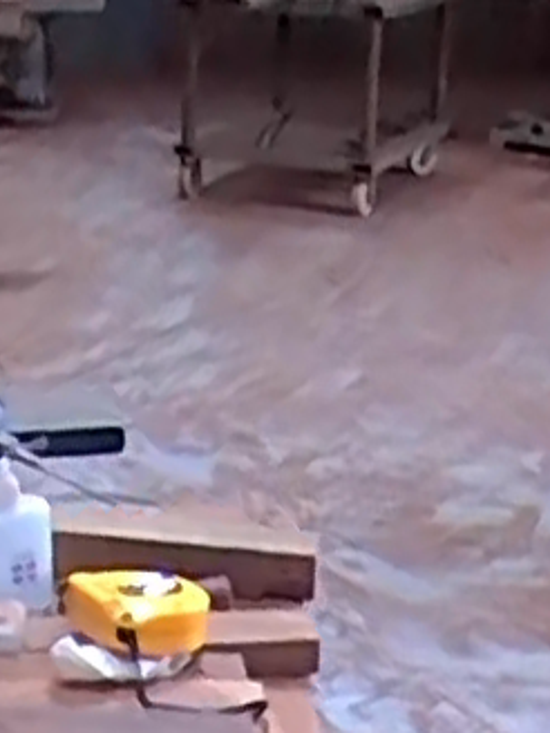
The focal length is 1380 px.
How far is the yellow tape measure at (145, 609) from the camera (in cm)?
75.5
